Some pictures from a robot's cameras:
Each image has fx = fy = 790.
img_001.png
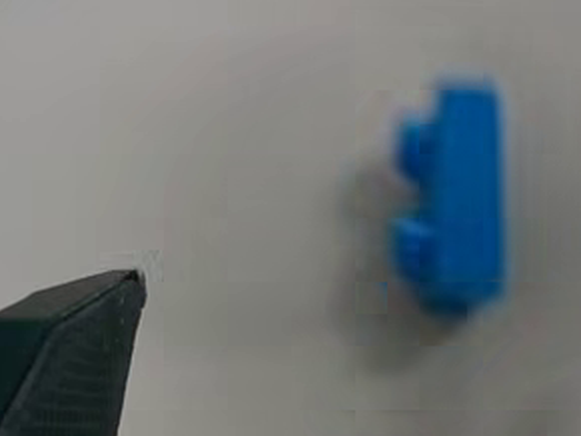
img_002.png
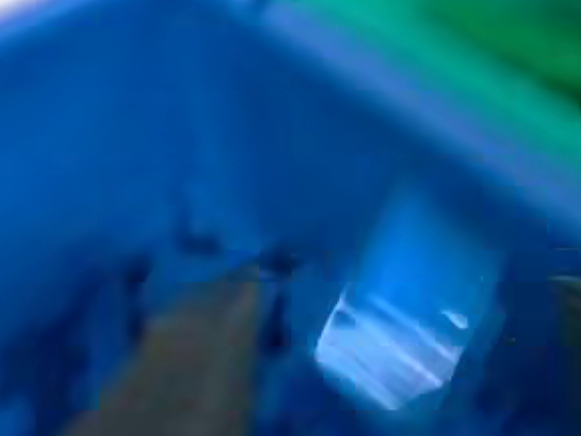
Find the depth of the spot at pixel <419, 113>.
I'd say 142 millimeters.

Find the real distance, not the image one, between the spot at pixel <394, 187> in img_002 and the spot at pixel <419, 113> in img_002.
Estimated: 18 millimeters.

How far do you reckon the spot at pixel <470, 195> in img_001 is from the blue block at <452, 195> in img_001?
Best guess: 3 millimeters.

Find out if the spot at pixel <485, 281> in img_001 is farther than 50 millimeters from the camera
Yes.

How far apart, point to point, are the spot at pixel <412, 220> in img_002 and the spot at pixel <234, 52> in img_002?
They're about 58 millimeters apart.

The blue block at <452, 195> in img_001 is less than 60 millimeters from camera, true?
No.

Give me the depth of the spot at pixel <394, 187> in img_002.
The spot at pixel <394, 187> in img_002 sits about 155 millimeters away.

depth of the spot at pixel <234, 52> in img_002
I'd estimate 178 millimeters.

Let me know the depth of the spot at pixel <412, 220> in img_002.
Maybe 152 millimeters.

